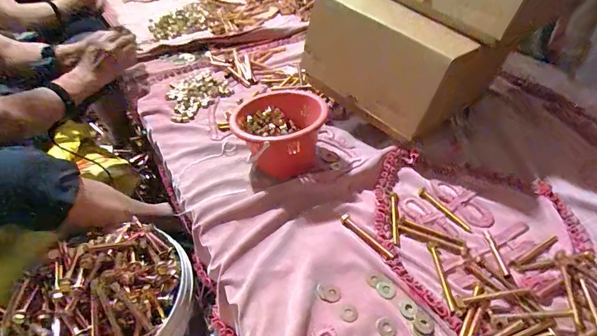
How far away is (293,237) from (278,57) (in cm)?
61.8

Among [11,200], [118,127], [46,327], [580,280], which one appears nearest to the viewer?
[580,280]

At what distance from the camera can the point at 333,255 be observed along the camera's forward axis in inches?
21.87

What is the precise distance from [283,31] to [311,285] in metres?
0.791

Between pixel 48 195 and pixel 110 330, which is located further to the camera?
pixel 48 195

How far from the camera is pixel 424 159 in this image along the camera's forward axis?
27.10 inches

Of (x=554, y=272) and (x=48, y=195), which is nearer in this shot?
(x=554, y=272)

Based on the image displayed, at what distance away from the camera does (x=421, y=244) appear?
563mm

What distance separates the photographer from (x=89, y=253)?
60.2 cm

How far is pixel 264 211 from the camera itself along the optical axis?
0.613 metres

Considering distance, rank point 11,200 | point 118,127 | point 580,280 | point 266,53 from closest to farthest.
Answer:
1. point 580,280
2. point 11,200
3. point 266,53
4. point 118,127

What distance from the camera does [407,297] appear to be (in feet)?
1.647

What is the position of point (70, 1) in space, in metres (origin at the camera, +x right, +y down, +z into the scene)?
(-0.904, -0.659, 1.412)

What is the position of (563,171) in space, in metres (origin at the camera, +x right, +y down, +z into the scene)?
(0.497, 0.006, 0.668)

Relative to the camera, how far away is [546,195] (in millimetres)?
617

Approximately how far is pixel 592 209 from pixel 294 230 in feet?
1.654

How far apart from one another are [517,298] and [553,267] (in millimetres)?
88

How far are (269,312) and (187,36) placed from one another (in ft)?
2.844

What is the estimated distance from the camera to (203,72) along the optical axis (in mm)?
945

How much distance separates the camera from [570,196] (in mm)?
612

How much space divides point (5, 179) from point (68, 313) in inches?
10.08

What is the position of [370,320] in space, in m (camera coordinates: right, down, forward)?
(0.098, 0.208, 0.485)

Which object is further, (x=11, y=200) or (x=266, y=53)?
(x=266, y=53)
